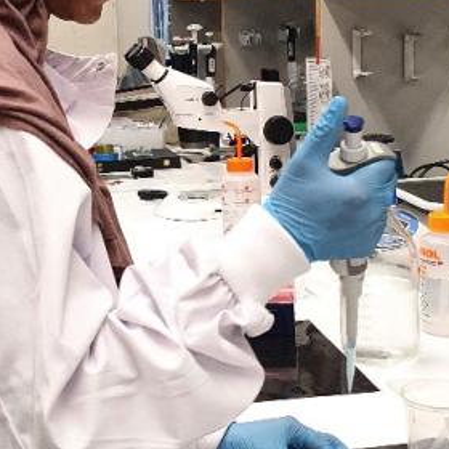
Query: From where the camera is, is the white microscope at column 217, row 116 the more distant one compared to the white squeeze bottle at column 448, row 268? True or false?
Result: True
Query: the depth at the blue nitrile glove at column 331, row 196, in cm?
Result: 147.9 centimetres
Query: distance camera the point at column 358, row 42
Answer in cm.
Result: 264.7 centimetres
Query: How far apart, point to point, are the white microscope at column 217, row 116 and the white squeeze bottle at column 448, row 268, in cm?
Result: 66.0 centimetres
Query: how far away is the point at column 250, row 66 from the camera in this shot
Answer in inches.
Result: 142.9 inches
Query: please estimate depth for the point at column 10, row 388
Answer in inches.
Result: 53.8 inches
